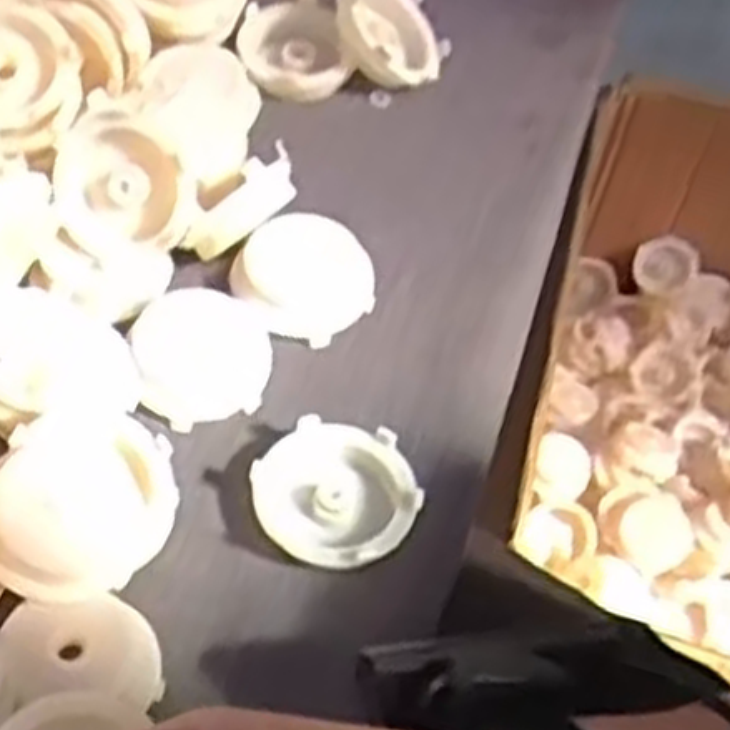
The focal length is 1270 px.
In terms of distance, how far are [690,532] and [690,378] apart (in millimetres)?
206

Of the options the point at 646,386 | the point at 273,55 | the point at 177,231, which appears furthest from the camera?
the point at 646,386

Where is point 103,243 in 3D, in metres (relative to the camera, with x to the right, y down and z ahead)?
(-0.098, -0.045, 0.471)

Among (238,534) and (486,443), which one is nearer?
(238,534)

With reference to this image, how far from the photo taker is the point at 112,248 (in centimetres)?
47.0

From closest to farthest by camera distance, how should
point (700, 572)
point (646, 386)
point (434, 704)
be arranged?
point (434, 704) < point (700, 572) < point (646, 386)

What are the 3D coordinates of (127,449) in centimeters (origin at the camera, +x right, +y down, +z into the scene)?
(-7.9, 2.8, 41.6)

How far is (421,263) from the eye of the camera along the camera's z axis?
517 millimetres

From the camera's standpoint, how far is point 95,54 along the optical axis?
514 mm

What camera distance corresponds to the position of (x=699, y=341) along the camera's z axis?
110.9 cm

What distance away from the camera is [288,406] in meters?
0.463

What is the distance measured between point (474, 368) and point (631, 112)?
0.545 m

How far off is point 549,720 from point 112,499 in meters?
0.158

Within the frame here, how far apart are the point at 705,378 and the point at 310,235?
700mm

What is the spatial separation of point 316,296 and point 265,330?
24mm

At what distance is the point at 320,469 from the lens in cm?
44.3

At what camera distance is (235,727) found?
11.84 inches

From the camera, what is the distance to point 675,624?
89.3cm

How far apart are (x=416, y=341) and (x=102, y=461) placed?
0.142 meters

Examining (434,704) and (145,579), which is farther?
(145,579)

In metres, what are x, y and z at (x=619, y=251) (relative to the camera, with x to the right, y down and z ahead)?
(0.223, -0.099, 1.152)

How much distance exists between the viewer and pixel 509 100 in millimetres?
574

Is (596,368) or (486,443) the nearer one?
(486,443)
